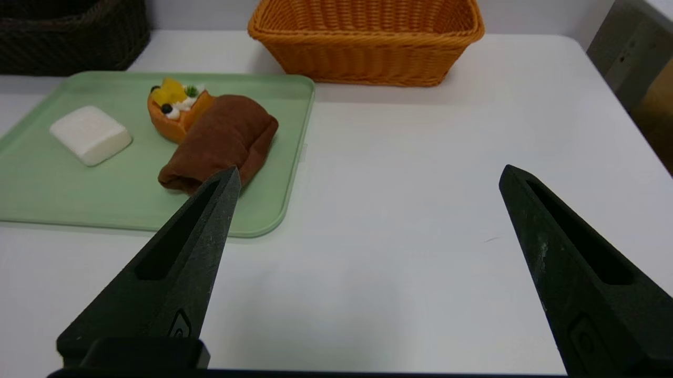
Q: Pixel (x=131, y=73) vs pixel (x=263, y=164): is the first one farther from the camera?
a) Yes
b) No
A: a
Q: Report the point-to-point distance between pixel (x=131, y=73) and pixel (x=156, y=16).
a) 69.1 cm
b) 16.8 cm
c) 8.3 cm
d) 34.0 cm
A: b
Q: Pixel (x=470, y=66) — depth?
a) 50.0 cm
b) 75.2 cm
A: a
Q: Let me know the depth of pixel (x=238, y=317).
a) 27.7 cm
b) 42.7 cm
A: a
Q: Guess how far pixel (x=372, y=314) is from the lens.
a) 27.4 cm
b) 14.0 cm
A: a
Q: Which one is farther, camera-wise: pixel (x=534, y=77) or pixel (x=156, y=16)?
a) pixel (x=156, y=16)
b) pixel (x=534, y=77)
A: a
